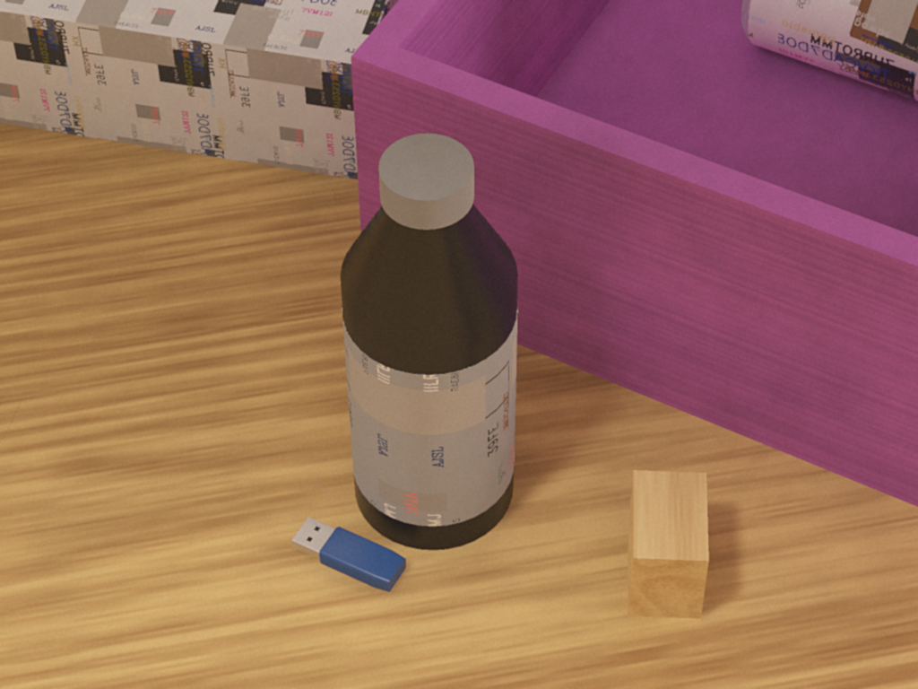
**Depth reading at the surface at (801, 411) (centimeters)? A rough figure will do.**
81 cm.

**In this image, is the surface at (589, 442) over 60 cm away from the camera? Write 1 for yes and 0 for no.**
1

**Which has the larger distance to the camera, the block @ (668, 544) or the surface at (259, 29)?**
The surface at (259, 29).

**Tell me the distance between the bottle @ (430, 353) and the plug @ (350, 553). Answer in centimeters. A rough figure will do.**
11 cm.

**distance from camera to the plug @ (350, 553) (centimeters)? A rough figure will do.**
80 cm.

